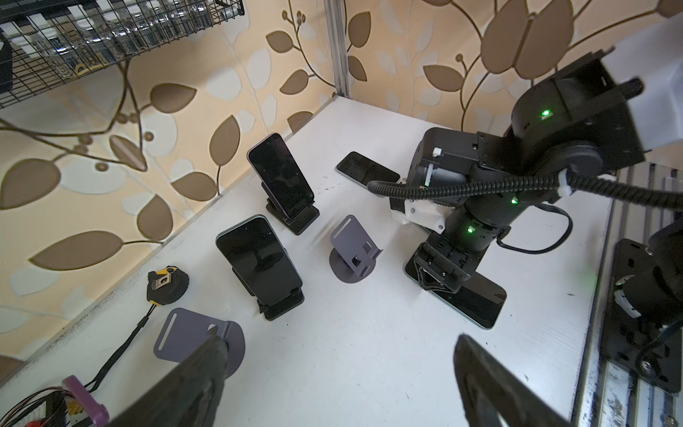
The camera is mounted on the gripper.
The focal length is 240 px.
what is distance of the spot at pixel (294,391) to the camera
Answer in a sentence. It's about 34.1 cm away.
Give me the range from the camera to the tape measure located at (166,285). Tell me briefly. Maybe 43.2 cm.
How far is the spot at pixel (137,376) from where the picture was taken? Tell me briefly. Roughly 38.1 cm.
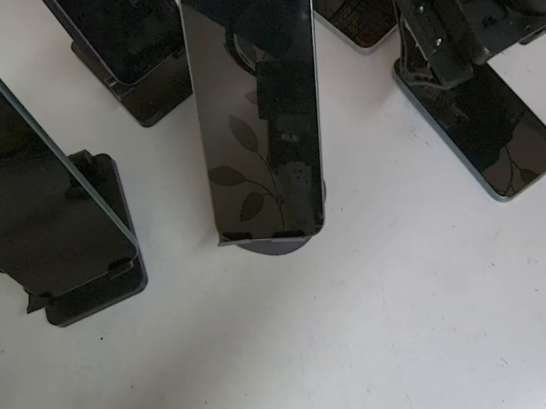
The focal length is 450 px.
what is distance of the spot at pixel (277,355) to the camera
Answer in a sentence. It's about 31.1 cm away.
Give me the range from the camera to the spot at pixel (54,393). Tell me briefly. Maybe 32.9 cm.
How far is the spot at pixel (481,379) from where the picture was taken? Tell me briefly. Roughly 28.2 cm.
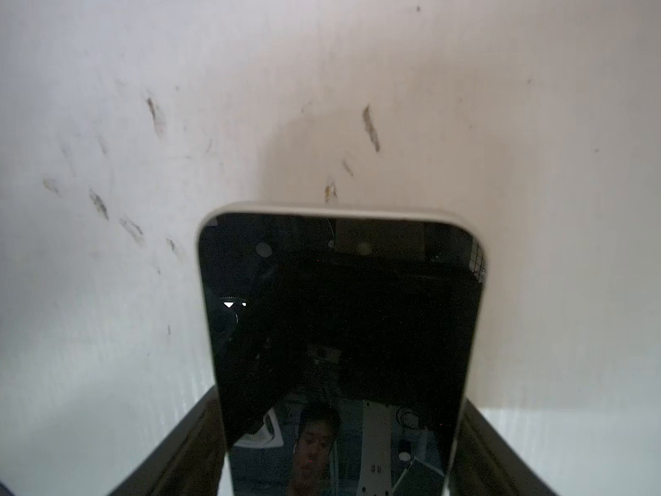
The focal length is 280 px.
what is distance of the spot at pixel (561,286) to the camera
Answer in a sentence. It's about 8.6 cm away.
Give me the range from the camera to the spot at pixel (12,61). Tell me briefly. Maybe 9.1 cm.
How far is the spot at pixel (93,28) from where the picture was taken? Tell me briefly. Roughly 8.6 cm.
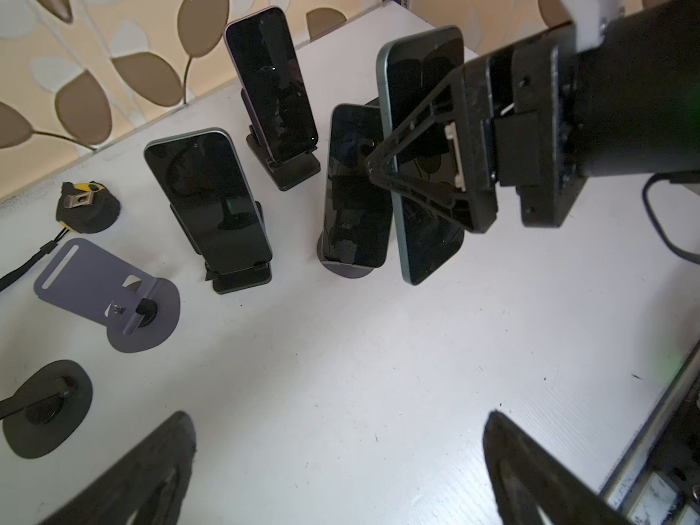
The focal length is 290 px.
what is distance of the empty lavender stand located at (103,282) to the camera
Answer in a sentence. It's about 27.0 cm away.
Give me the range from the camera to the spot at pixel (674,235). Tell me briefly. Maybe 39.7 cm.
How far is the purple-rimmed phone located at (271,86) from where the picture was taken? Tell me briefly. Roughly 33.6 cm.
